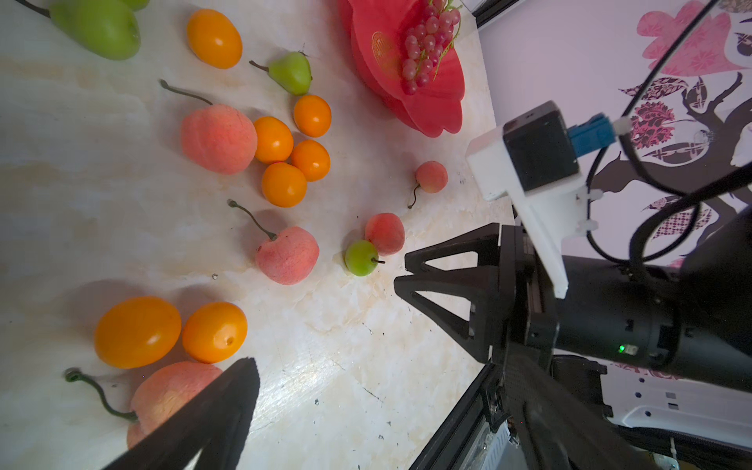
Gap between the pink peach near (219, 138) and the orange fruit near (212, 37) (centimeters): 4.1 centimetres
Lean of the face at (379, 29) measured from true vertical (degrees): 89 deg
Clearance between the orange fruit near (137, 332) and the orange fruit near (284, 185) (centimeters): 8.3 centimetres
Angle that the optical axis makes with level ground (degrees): 44 deg
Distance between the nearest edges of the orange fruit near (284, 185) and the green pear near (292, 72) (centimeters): 6.9 centimetres
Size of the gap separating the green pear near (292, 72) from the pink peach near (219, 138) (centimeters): 7.0 centimetres
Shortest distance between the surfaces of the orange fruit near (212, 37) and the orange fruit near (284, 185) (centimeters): 6.7 centimetres
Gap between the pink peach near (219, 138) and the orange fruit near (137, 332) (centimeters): 7.2 centimetres
